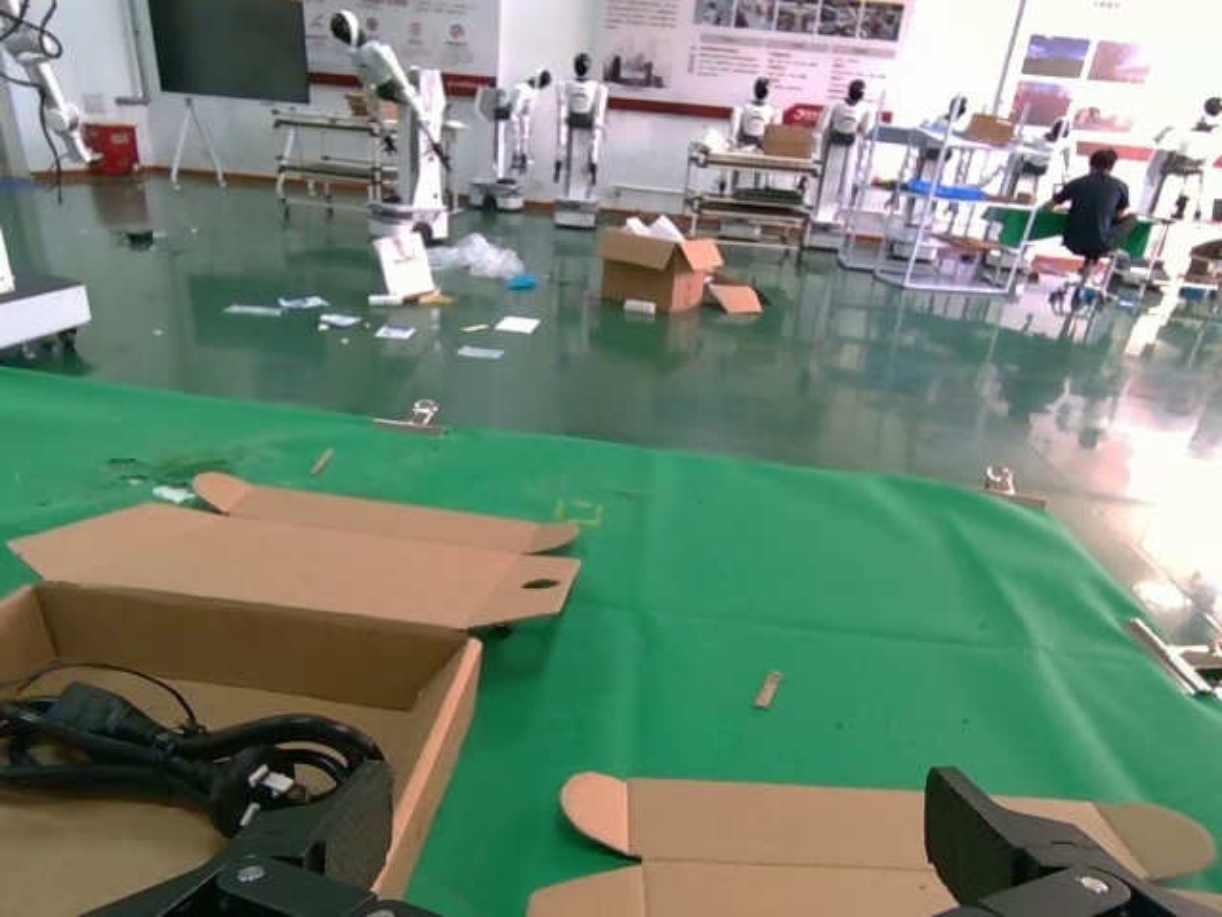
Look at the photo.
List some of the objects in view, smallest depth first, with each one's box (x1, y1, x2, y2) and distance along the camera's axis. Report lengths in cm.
1. black power cable: [0, 663, 384, 837]; 33.6 cm
2. open cardboard box: [529, 774, 1214, 917]; 34.0 cm
3. open cardboard box: [0, 474, 579, 917]; 39.5 cm
4. humanoid robot: [0, 0, 97, 357]; 252.8 cm
5. open cardboard box: [600, 218, 724, 311]; 408.5 cm
6. humanoid robot: [1142, 97, 1222, 220]; 450.0 cm
7. clear plastic bag: [428, 233, 525, 279]; 470.0 cm
8. humanoid robot: [999, 118, 1073, 199]; 478.5 cm
9. humanoid robot: [330, 11, 449, 243]; 510.7 cm
10. humanoid robot: [815, 80, 873, 222]; 515.6 cm
11. black tv screen: [149, 0, 309, 103]; 536.5 cm
12. humanoid robot: [729, 76, 781, 149]; 537.7 cm
13. metal cart: [684, 143, 821, 267]; 539.9 cm
14. humanoid robot: [554, 53, 609, 229]; 544.1 cm
15. red box: [84, 122, 139, 178]; 552.5 cm
16. humanoid robot: [474, 69, 552, 212]; 553.3 cm

